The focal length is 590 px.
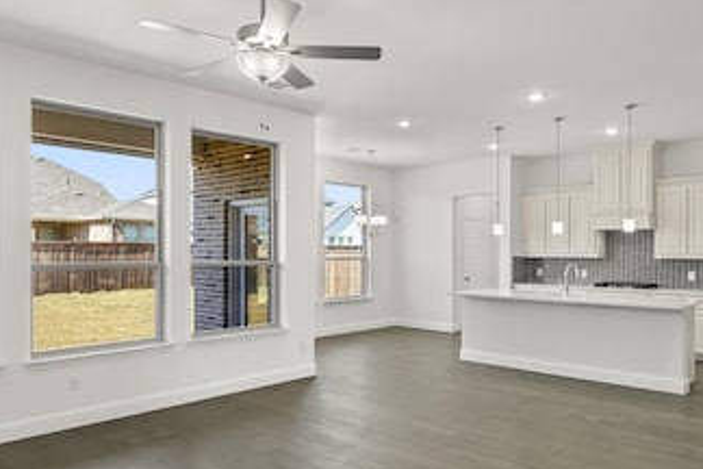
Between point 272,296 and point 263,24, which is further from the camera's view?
point 272,296

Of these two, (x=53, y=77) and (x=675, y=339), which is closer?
(x=53, y=77)

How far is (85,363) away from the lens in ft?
15.5

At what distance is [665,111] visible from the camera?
21.4 feet

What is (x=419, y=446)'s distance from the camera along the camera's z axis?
422cm

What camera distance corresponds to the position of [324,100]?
6043mm

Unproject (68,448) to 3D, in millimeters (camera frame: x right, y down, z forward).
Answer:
(-2016, 1522, 4156)

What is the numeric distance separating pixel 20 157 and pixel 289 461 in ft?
9.78

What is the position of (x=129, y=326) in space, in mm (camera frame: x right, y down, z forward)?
(-1950, 811, 5151)

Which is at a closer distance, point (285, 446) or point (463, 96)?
point (285, 446)

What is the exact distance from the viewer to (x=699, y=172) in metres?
8.16

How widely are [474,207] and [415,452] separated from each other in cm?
681

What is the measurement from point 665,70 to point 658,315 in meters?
2.42

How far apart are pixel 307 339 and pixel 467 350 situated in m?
2.20

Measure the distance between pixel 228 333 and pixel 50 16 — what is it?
3.15 metres

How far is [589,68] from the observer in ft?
16.5

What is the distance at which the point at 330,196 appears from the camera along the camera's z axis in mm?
9897

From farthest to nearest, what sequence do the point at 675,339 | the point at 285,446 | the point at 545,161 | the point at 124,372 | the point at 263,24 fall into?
1. the point at 545,161
2. the point at 675,339
3. the point at 124,372
4. the point at 285,446
5. the point at 263,24

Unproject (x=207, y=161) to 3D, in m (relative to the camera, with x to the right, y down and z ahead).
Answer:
(-1.45, -0.72, 5.97)

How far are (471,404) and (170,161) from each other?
3.50 m

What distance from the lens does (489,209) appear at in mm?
10199

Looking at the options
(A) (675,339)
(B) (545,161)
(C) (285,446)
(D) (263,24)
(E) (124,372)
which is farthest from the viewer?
(B) (545,161)

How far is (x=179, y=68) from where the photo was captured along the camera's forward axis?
5010 mm
